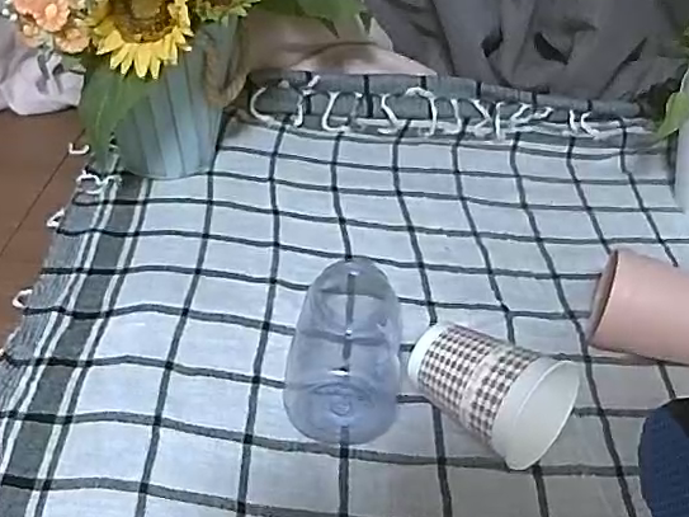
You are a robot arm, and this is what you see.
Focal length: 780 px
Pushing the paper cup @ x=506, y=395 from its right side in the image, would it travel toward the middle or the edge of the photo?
The middle.
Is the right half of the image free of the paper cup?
No.
